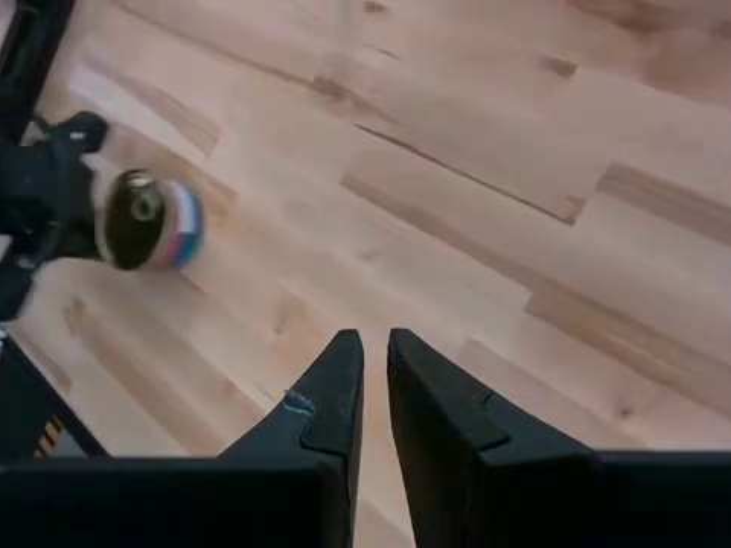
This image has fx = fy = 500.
Prompt: What's the distance to point (705, 317) from the camera position? Measure in centimetres. Format: JSON
Response: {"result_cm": 26.9}

Prompt: What's the distance to the loose tin at (153, 218) from the camera position? Measure in centimetres. Format: JSON
Response: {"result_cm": 39.6}

Prompt: What's the distance to point (433, 105) from the camera position? Measure in centimetres. Format: JSON
Response: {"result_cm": 34.1}

